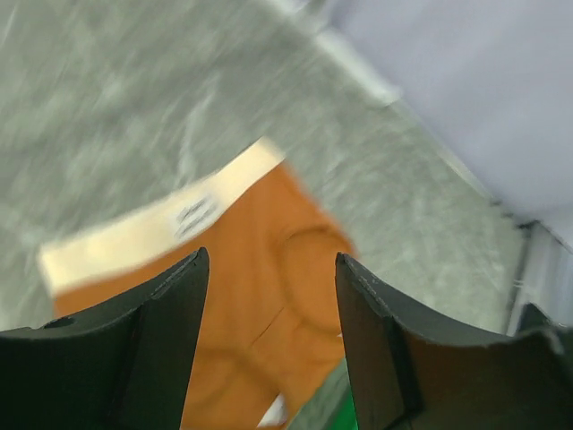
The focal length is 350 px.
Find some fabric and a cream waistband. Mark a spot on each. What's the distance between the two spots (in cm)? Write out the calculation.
Fabric: pixel (269, 344), depth ≈ 32.6 cm
Cream waistband: pixel (122, 245), depth ≈ 31.2 cm
Difference across the image ≈ 16.1 cm
Depth difference = 32.6 - 31.2 = 1.4 cm
Total distance = √(difference across the image² + depth difference²) = √(16.1² + 1.4²) = 16.2 cm
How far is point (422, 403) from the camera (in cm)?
6.1
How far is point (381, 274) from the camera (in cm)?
42.6
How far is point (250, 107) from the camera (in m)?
0.454
